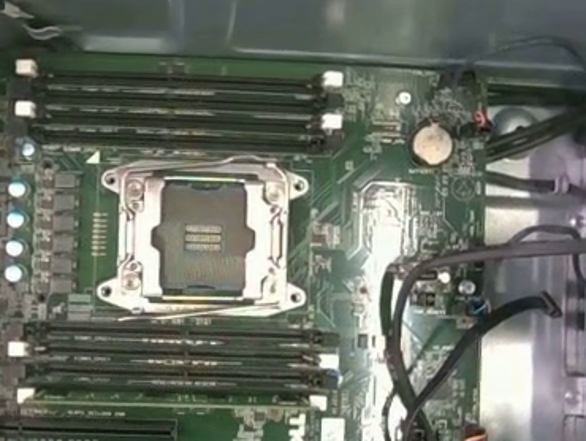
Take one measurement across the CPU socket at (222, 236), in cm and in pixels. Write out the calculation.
Physical size ≈ 8.5 cm
Endpoints: (118, 235), (288, 238)
Size in the image = √((288 - 118)² + (238 - 235)²) = 170 px
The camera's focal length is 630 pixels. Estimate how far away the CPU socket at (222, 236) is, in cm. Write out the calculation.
Distance from the camera = focal length · physical size / size in the image = 630 · 8.5 / 170 = 31.5 cm
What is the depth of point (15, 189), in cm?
31.1
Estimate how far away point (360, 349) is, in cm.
31.6
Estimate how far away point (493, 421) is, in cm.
33.0
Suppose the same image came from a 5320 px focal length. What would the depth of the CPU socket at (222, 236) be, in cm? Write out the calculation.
Distance from the camera = focal length · physical size / size in the image = 5320 · 8.5 / 170 = 266.0 cm
